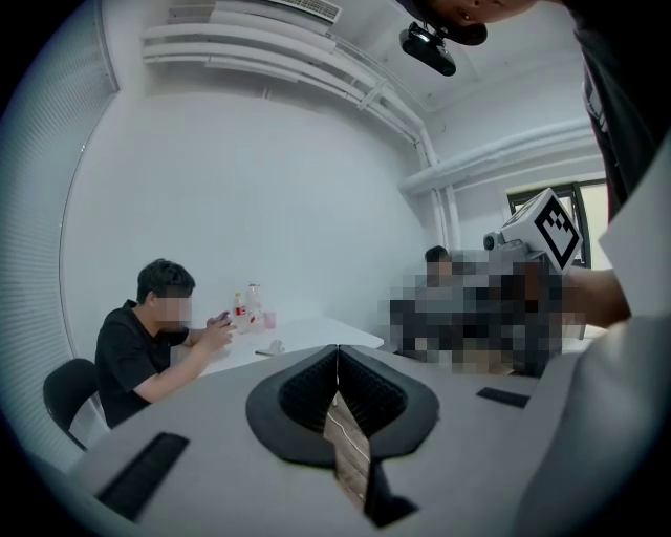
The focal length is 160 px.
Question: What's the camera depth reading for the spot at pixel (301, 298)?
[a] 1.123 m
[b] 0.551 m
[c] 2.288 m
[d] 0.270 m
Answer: a

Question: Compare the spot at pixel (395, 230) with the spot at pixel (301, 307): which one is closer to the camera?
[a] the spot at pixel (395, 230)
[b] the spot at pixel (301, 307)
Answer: b

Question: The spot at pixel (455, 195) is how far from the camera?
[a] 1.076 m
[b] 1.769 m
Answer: b

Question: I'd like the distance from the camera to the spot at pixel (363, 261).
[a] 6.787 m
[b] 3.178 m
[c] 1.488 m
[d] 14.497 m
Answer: c

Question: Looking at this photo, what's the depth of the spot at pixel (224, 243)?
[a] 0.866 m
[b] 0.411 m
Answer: a

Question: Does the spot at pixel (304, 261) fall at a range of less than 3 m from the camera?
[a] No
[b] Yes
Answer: b

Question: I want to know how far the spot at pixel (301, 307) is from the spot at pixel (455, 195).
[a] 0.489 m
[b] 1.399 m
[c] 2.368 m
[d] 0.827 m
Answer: c

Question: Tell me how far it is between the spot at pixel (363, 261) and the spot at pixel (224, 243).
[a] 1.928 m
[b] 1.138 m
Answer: b

